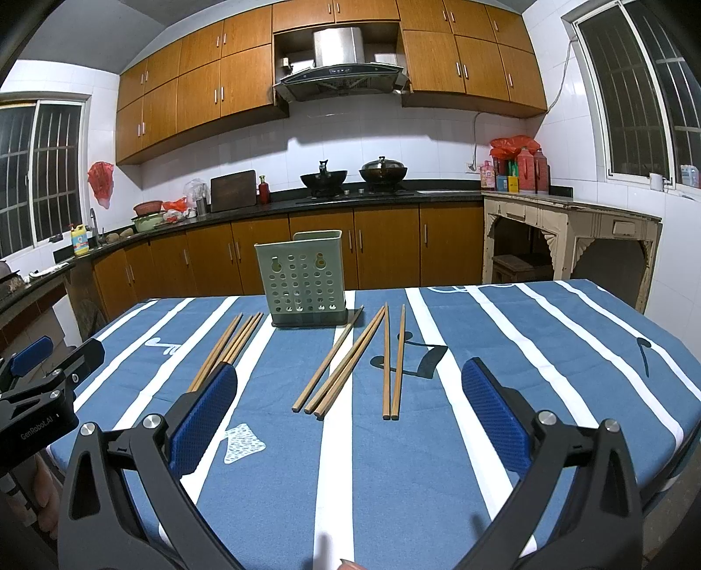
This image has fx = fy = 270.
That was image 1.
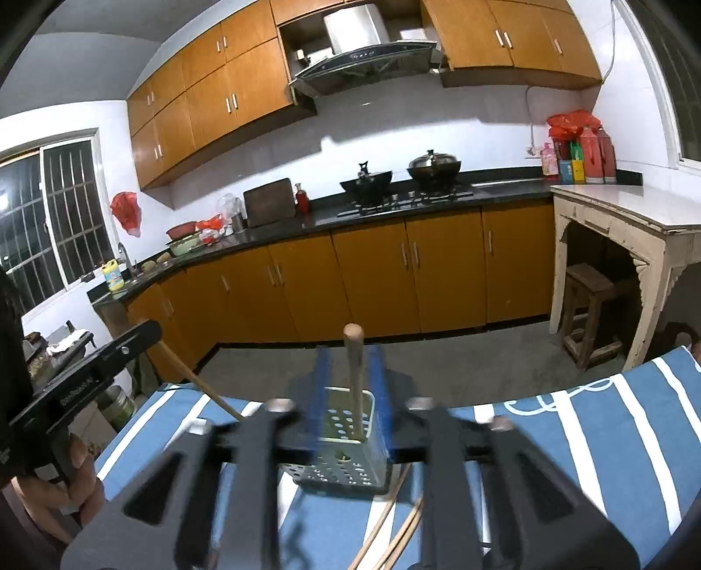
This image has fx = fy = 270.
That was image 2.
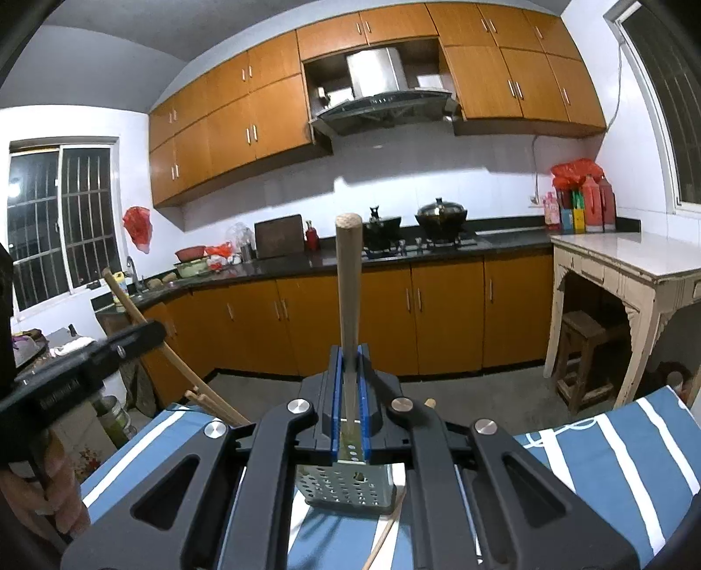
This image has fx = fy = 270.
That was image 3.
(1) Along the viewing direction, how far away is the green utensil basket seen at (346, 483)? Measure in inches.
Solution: Around 10.0 inches
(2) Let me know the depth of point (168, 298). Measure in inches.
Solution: Around 60.4 inches
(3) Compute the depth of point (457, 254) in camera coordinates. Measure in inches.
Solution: Around 49.3 inches
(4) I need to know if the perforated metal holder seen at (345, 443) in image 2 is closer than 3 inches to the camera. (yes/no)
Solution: No
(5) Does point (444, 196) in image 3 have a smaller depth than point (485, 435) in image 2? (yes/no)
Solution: No
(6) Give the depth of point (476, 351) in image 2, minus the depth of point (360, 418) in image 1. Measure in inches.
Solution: 41.1 inches
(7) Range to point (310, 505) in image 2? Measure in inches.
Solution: Around 10.0 inches
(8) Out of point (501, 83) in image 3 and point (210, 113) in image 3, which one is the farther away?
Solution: Point (210, 113) in image 3
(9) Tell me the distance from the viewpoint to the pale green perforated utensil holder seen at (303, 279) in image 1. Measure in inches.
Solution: Around 16.3 inches
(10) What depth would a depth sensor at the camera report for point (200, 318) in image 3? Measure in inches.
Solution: Around 70.1 inches
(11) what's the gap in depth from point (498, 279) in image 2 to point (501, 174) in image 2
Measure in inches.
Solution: Around 9.2 inches
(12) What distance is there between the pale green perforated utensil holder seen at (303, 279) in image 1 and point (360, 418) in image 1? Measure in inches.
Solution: Around 9.1 inches
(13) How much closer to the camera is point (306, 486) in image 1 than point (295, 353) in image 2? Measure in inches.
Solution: 60.3 inches
